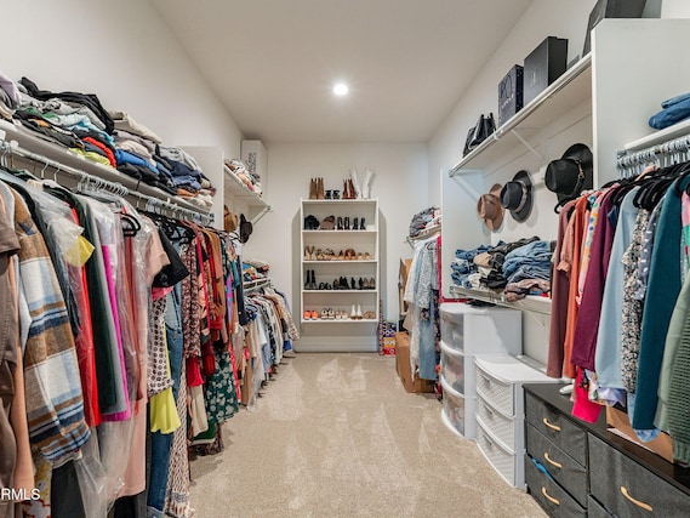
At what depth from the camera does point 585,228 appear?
1.22 metres

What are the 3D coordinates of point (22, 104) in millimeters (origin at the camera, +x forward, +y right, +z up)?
(1242, -1094, 522)

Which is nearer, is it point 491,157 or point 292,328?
point 491,157

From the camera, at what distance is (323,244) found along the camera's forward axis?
16.5 feet

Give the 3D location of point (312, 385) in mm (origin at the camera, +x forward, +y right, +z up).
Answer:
(3621, -322, -1235)

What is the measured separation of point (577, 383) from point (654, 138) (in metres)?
0.81

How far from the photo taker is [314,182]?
491 centimetres

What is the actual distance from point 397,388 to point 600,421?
84.6 inches

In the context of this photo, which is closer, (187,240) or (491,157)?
(187,240)

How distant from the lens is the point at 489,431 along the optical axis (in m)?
2.24

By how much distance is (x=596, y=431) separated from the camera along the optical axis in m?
1.44

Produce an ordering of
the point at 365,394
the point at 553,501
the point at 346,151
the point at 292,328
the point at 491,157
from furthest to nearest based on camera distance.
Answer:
the point at 346,151 → the point at 292,328 → the point at 365,394 → the point at 491,157 → the point at 553,501

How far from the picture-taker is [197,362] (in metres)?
1.80

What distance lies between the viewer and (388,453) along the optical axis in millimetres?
2339

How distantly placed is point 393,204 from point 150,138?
3554 mm

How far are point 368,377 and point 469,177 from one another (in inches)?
86.6

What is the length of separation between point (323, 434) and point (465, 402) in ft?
3.29

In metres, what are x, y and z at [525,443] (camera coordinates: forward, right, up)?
(1.97, 0.96, -0.98)

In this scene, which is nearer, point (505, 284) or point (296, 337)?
point (505, 284)

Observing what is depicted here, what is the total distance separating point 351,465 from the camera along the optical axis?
2.20 meters

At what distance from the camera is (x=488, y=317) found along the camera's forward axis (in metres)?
2.56

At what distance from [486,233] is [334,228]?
217 cm

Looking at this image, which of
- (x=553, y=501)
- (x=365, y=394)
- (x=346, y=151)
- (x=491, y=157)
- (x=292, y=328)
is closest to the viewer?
(x=553, y=501)
